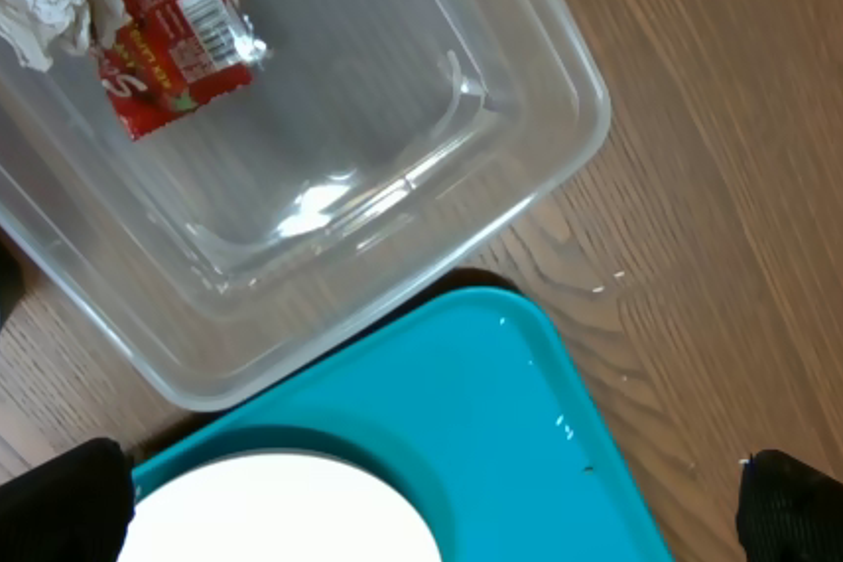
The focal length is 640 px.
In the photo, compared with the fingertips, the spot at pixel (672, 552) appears lower.
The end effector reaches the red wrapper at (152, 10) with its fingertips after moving 11.3 centimetres to the left, 4.6 centimetres up and 19.9 centimetres forward.
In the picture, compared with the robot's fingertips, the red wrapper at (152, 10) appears higher.
